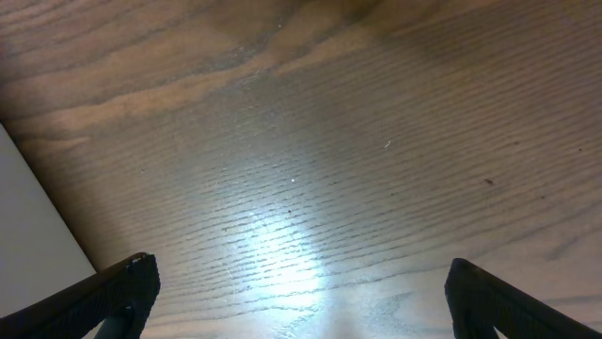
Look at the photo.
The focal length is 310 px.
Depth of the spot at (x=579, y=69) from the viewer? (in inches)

Around 7.2 inches

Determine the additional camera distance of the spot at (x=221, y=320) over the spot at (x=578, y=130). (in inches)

Around 2.3 inches

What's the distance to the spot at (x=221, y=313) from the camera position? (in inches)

Around 9.7 inches

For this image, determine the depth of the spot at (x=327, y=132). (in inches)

Around 8.0 inches

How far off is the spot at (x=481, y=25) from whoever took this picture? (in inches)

Around 7.1 inches

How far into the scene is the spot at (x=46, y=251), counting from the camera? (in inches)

Around 8.4 inches

